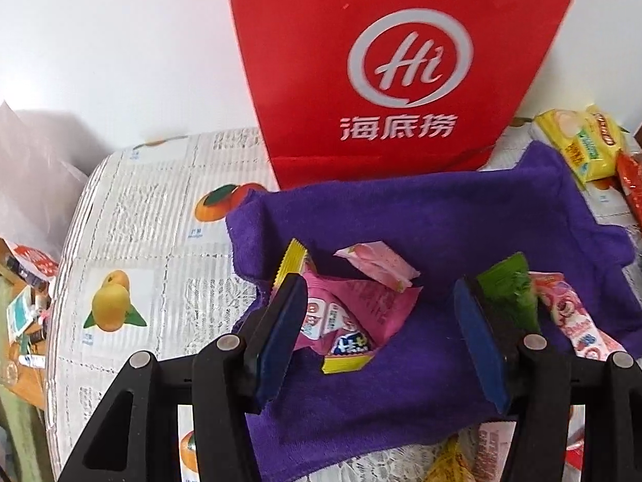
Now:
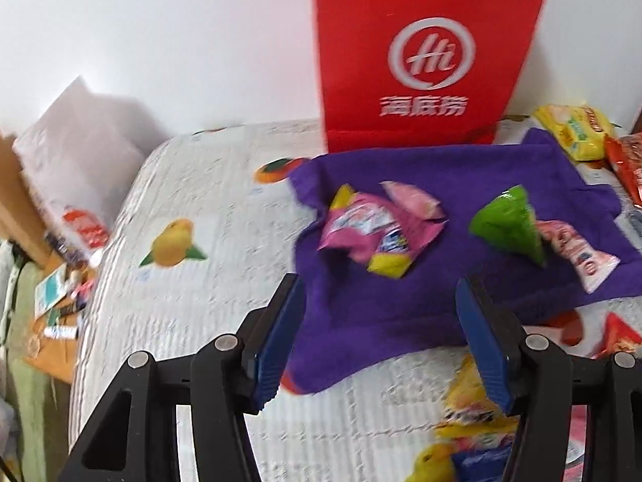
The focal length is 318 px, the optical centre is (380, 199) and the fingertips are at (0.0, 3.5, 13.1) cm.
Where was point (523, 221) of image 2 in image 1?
[520, 298]
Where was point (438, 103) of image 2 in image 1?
[418, 123]
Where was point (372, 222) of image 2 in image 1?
[322, 326]
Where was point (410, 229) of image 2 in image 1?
[374, 310]
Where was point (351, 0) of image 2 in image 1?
out of view
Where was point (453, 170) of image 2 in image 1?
[436, 204]
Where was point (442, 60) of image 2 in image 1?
[426, 69]
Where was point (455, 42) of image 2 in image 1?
[444, 44]
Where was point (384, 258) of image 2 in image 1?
[340, 361]
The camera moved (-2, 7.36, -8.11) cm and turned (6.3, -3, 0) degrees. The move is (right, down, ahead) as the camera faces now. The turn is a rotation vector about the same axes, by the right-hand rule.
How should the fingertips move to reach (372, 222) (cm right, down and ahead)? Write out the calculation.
In image 1: (322, 326)
Lens distortion: small
Corrected for the turn = (322, 326) rotated by (-6.3, 3, 0) degrees = (337, 367)
Parallax in y = 367 - 222 = 145 px
Pixels from centre = 367 - 199 = 168 px
Depth = (focal length × move down - pixels from centre × move ahead) / parallax = (318 × 7.36 - 168 × (-8.11)) / 145 = (2340.48 - (-1362.48)) / 145 = 3702.96 / 145 = 25.5 cm
Right of the camera = (x - centre x) × depth / focal length = (372 - 380) × 25.5 / 318 = -0.6 cm
Down from the camera = (y - centre y) × depth / focal length = (222 - 199) × 25.5 / 318 = 1.8 cm
Offset = (right, down, depth) - fingertips = (-0.6, 1.8, 25.5) - (0.0, 3.5, 13.1) = (-0.6, -1.7, 12.4) cm
Between the fingers? no
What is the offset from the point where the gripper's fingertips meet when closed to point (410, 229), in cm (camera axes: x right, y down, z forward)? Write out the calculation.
In image 1: (374, 310)
Lens distortion: small
Corrected for the turn = (374, 310) rotated by (-6.3, 3, 0) degrees = (391, 351)
Parallax in y = 351 - 229 = 122 px
Pixels from centre = 351 - 199 = 152 px
Depth = (focal length × move down - pixels from centre × move ahead) / parallax = (318 × 7.36 - 152 × (-8.11)) / 122 = (2340.48 - (-1232.72)) / 122 = 3573.2 / 122 = 29.3 cm
Right of the camera = (x - centre x) × depth / focal length = (410 - 380) × 29.3 / 318 = 2.8 cm
Down from the camera = (y - centre y) × depth / focal length = (229 - 199) × 29.3 / 318 = 2.8 cm
Offset = (right, down, depth) - fingertips = (2.8, 2.8, 29.3) - (0.0, 3.5, 13.1) = (2.8, -0.7, 16.2) cm
Between the fingers? no
